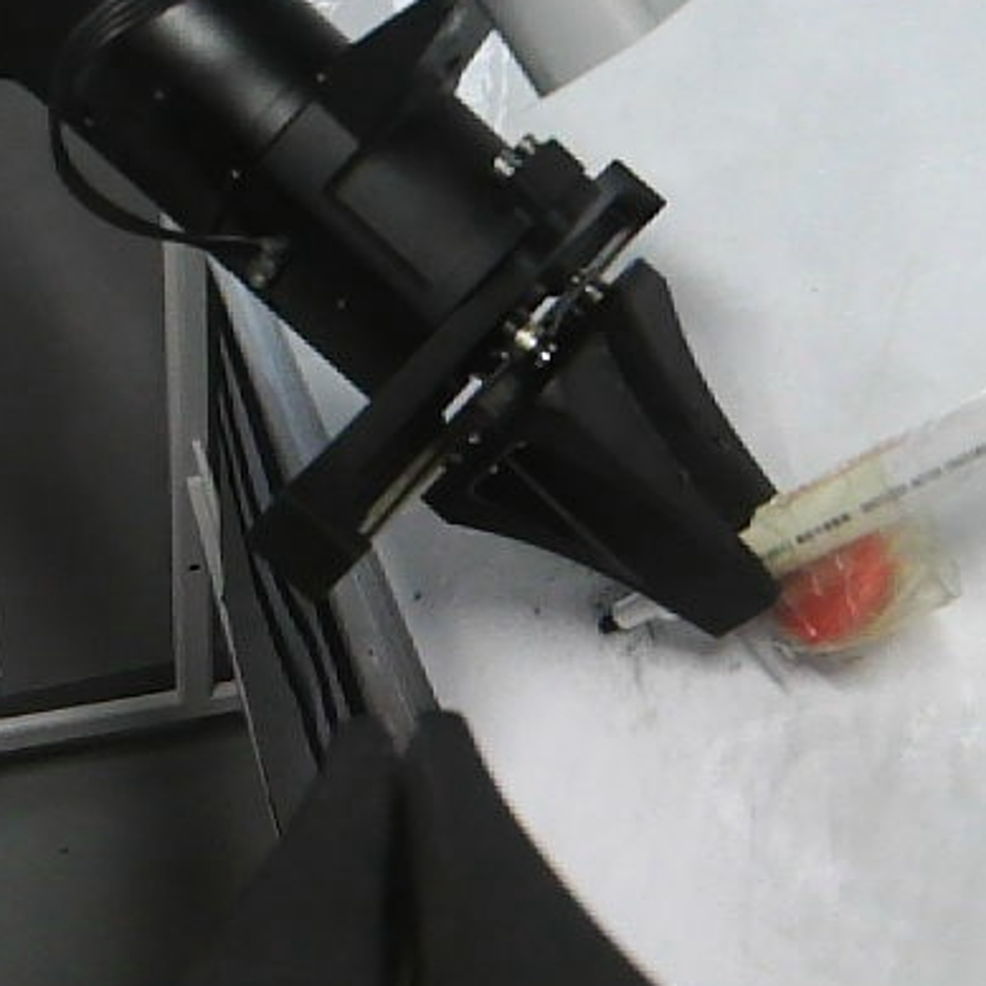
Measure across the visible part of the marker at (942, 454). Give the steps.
Real size ≈ 1.3 cm
Edge pixels: (927, 423), (959, 487)
Size in pixels = sqrt((959 - 927)^2 + (487 - 423)^2) = 72 px
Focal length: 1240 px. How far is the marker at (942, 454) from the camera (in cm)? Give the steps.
Depth = focal length * real size / size in pixels = 1240 * 1.3 / 72 = 22.4 cm
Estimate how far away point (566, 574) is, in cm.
33.6
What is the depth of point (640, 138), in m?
0.40
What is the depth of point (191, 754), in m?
1.46
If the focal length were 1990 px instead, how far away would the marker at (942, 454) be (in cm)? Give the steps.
Depth = focal length * real size / size in pixels = 1990 * 1.3 / 72 = 35.9 cm
